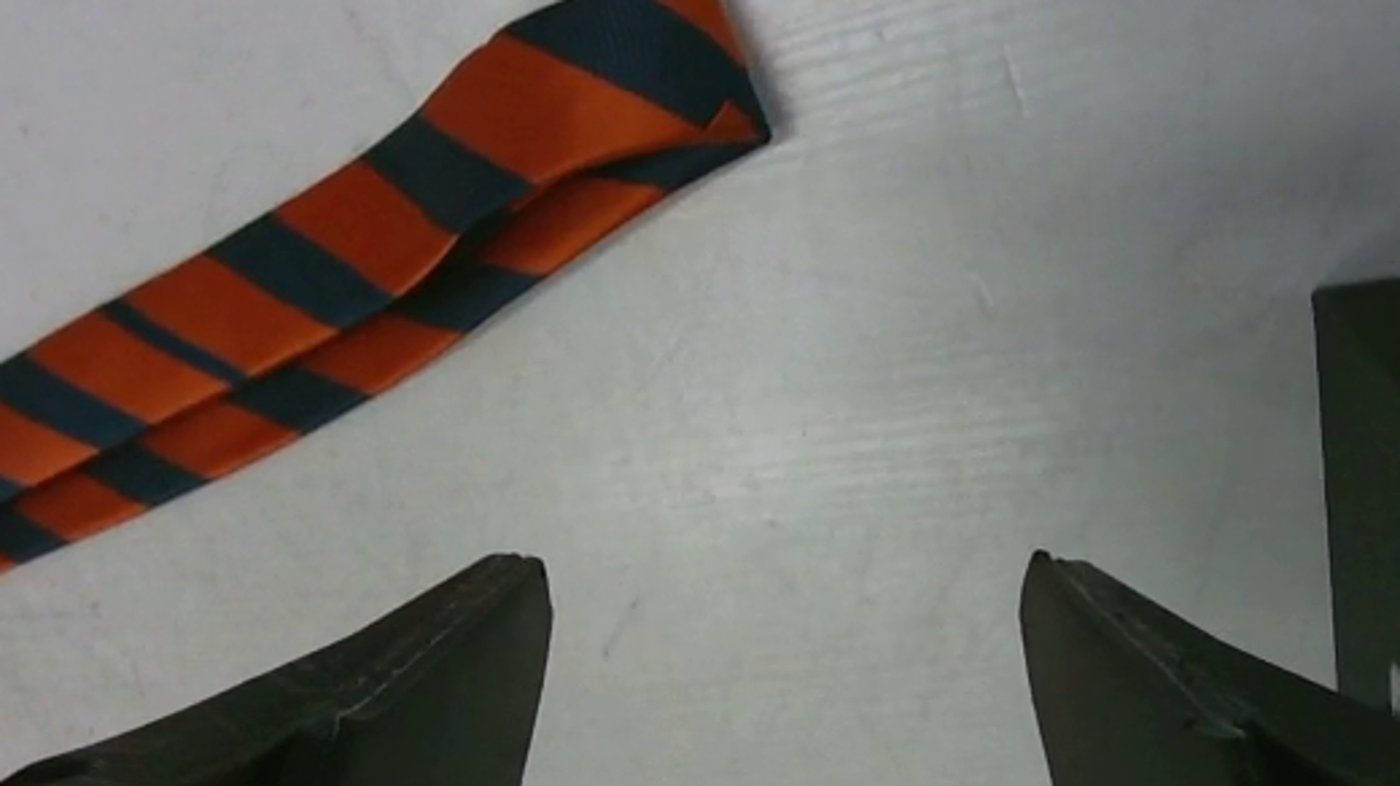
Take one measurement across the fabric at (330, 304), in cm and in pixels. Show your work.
Real size ≈ 5.0 cm
Edges: (271, 213), (384, 386)
Size in the image = sqrt((384 - 271)^2 + (386 - 213)^2) = 207 px
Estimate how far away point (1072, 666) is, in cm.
12.9
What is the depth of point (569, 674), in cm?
29.3
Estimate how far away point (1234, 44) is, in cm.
19.8
